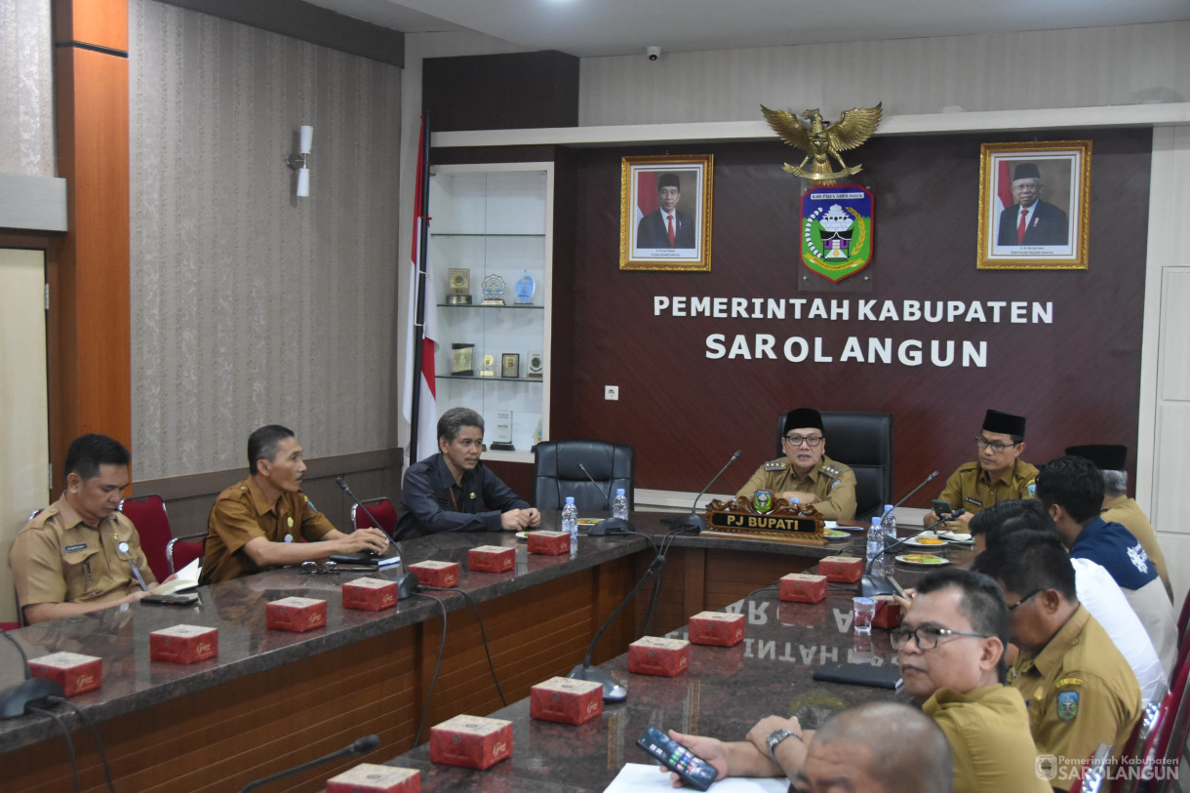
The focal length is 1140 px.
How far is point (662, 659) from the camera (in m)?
2.492
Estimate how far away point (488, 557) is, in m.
3.482
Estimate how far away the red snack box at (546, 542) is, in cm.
379.1
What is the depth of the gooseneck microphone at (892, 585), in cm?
303.7
